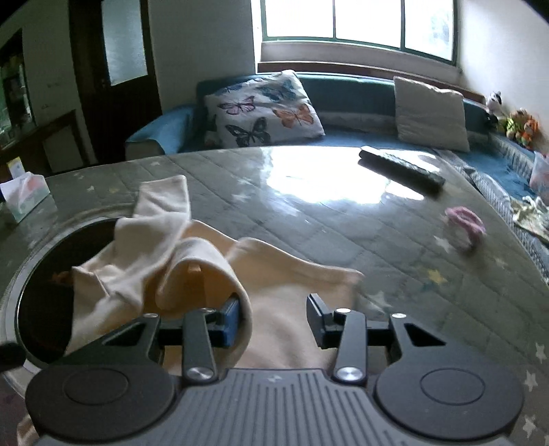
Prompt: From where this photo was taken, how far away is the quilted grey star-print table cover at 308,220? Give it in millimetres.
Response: Close to 303 millimetres.

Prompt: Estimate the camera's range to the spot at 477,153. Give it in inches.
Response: I'd say 54.4 inches.

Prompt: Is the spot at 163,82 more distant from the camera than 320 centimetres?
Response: Nope.

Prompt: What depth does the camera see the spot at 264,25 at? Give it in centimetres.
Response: Estimated at 186.1 centimetres.

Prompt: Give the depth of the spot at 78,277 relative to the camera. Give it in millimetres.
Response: Roughly 216 millimetres.

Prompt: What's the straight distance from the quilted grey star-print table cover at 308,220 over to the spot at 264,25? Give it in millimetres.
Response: It's about 2600 millimetres.

